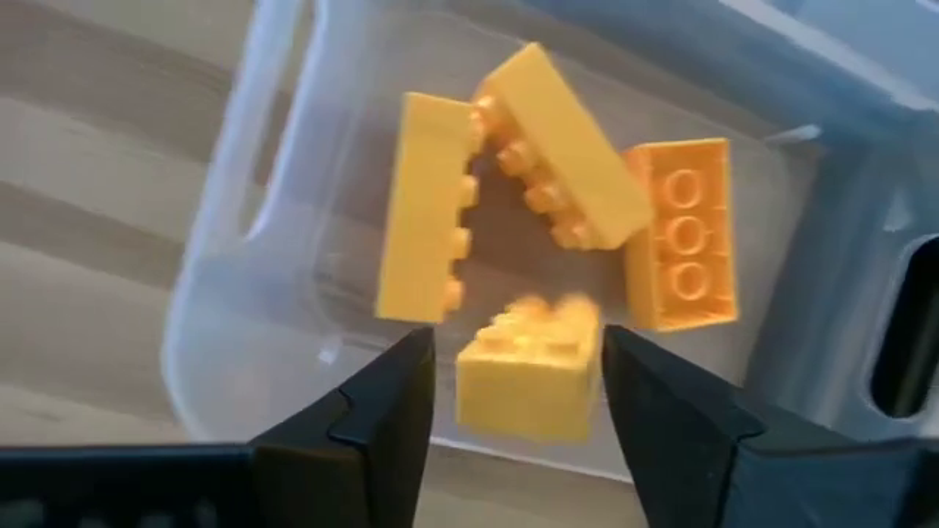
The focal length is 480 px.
the orange studded block seen at (435, 191) height off gripper centerline, wrist view:
Up 28 mm
the orange studded block seen at (435, 191) forward distance from tips along the approach axis:
39 mm
the orange studded block seen at (435, 191) lateral side vs the fingertips:
Left
